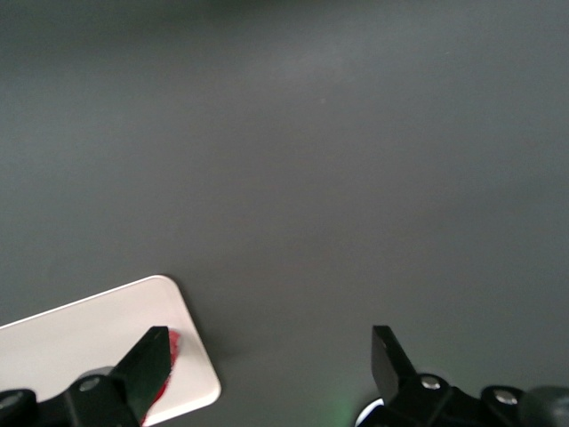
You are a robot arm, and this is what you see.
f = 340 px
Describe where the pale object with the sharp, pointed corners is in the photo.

The pale object is at the lower left, but its corners are rounded, not sharp and pointed.

From the camera's point of view, is the tray at (99, 338) more than 1 m away? (Y/N)

N

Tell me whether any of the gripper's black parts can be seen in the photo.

Yes, they can.

what is distance of the point at (2, 254) to the camera

0.536 m

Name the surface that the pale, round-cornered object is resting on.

The plain grey surface.

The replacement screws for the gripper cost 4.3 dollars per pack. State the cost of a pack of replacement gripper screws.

4.3 dollars

